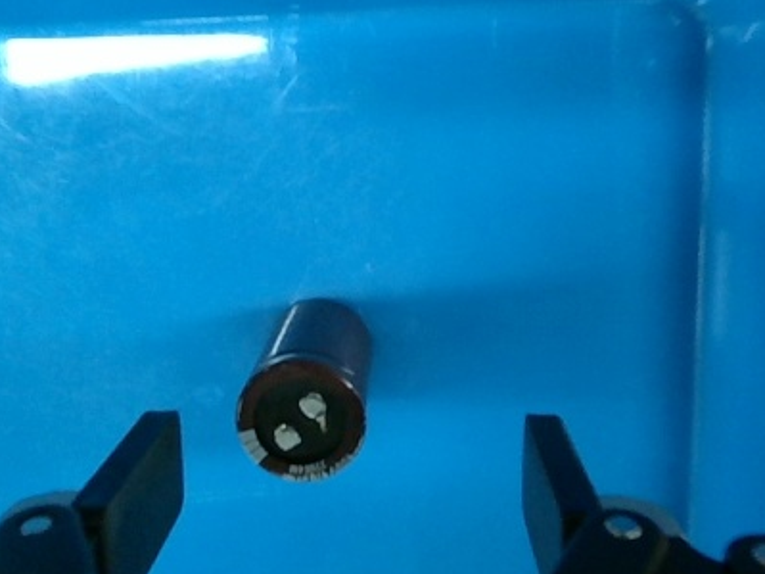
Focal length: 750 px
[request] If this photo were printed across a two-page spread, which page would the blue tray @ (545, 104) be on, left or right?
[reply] right
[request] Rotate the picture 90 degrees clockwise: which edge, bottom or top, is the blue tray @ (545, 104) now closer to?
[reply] bottom
